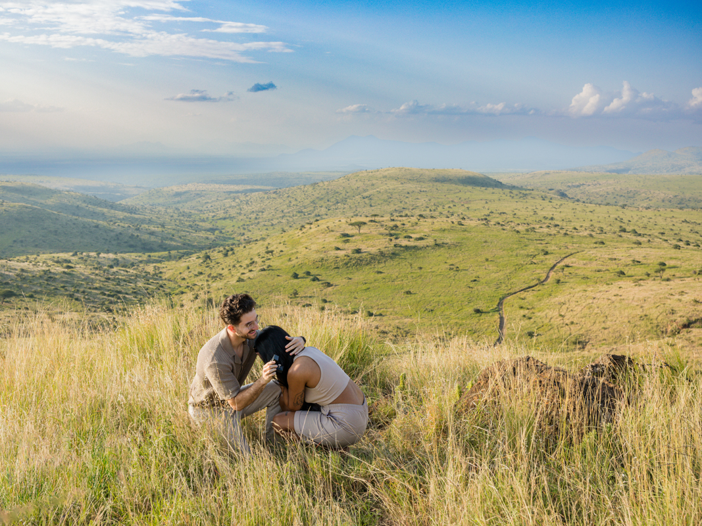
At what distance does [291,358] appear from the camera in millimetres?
3845

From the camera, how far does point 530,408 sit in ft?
13.2

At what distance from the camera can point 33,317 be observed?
720 centimetres

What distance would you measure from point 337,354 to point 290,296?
212 ft

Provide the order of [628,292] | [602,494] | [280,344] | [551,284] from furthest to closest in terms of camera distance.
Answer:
[551,284] > [628,292] > [280,344] > [602,494]

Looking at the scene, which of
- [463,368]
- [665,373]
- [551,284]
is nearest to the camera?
[665,373]

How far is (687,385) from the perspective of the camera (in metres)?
4.64

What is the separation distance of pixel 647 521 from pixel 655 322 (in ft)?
205

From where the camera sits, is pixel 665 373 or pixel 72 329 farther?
pixel 72 329

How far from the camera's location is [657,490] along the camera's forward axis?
9.26 ft

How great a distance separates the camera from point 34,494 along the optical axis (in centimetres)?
298

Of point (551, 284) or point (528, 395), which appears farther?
point (551, 284)

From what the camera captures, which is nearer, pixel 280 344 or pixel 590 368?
pixel 280 344

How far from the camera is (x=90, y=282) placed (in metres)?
74.7

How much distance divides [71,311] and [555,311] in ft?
225

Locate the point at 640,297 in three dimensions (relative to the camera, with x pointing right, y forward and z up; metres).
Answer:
(41.99, 60.39, -5.09)

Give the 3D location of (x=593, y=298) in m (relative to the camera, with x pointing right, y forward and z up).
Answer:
(37.90, 64.94, -5.59)

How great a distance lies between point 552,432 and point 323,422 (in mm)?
2189

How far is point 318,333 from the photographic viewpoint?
20.9ft

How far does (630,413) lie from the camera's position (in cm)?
385

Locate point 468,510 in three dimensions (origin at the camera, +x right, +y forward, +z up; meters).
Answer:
(0.83, 2.90, -1.76)

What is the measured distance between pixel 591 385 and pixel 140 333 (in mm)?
6483

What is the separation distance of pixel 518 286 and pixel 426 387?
8240 centimetres
